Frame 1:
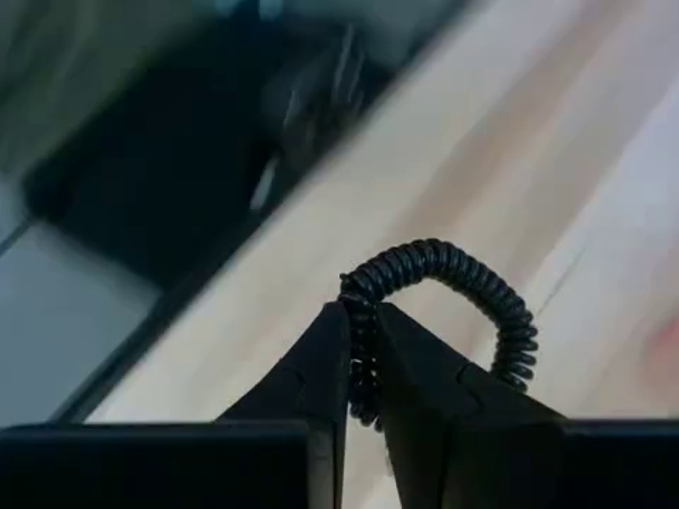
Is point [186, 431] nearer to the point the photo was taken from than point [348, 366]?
Yep.
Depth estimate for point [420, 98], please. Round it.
28 cm.
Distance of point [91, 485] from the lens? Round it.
3 cm.
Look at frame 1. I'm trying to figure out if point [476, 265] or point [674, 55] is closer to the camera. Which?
Point [476, 265].
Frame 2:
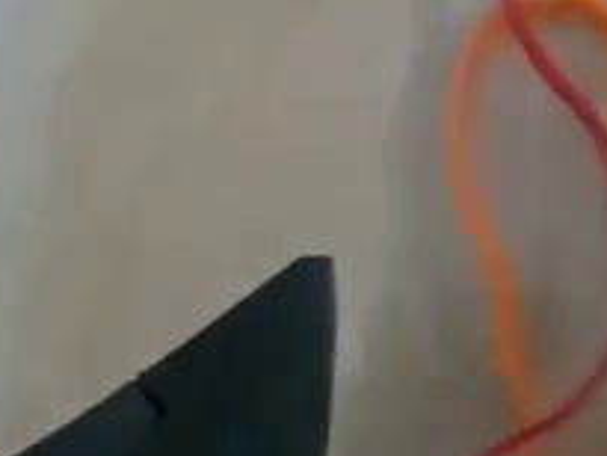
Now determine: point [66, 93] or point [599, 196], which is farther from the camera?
Point [66, 93].
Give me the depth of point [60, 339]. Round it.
15 cm.
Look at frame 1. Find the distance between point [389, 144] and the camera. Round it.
27 cm.
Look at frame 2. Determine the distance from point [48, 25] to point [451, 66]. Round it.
6 cm.
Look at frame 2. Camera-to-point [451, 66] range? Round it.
14 cm.
